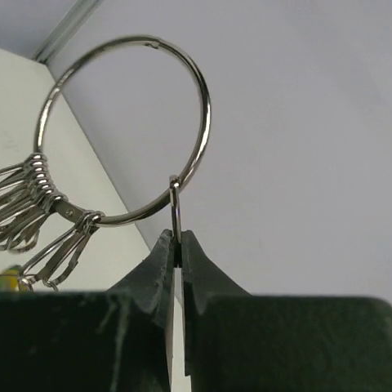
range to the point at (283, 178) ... 643mm.
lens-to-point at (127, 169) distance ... 772mm.
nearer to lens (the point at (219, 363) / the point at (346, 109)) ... The point at (219, 363).
